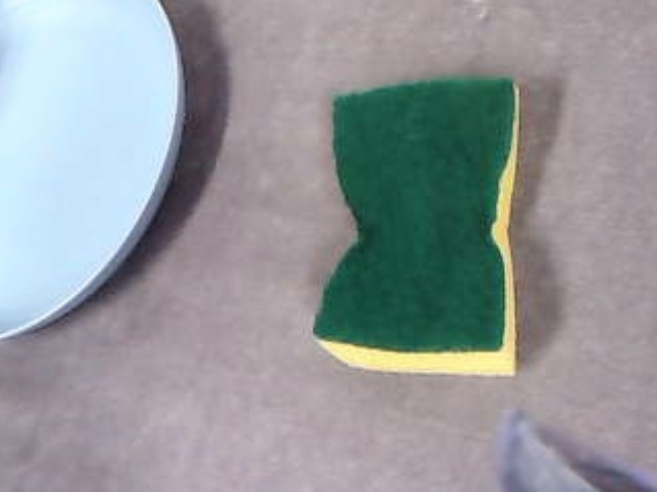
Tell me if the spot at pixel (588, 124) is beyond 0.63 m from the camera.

No.

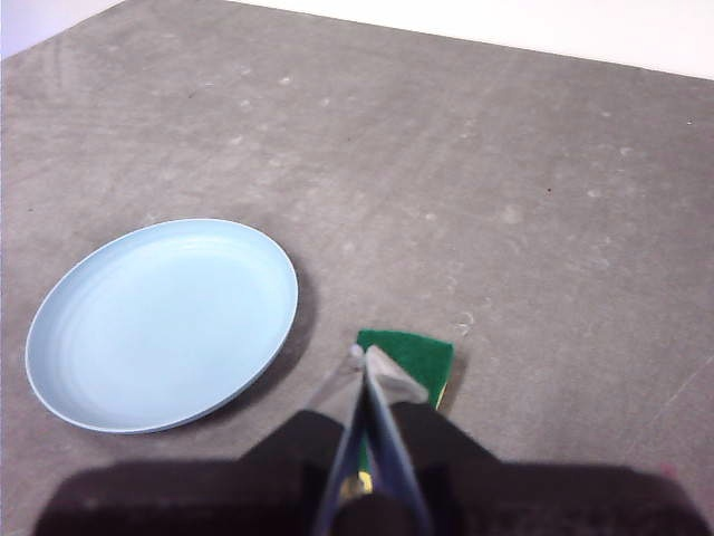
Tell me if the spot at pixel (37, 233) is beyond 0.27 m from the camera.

Yes.

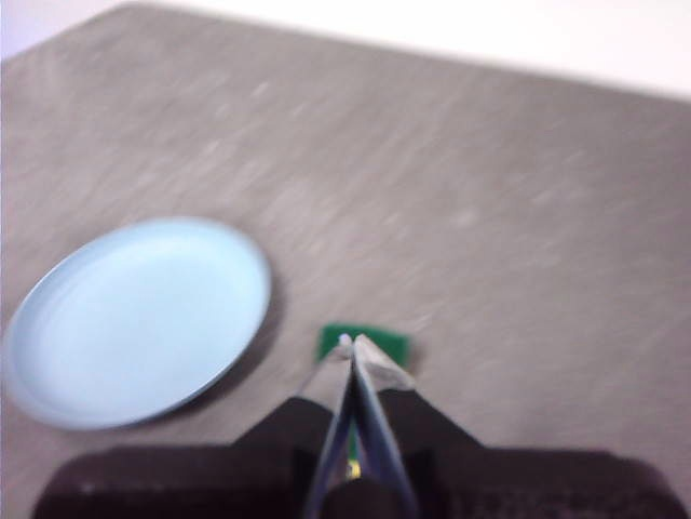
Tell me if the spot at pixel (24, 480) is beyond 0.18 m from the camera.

Yes.

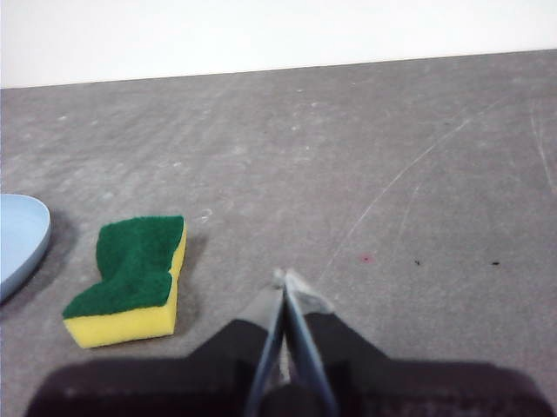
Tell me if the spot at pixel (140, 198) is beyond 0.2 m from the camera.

Yes.

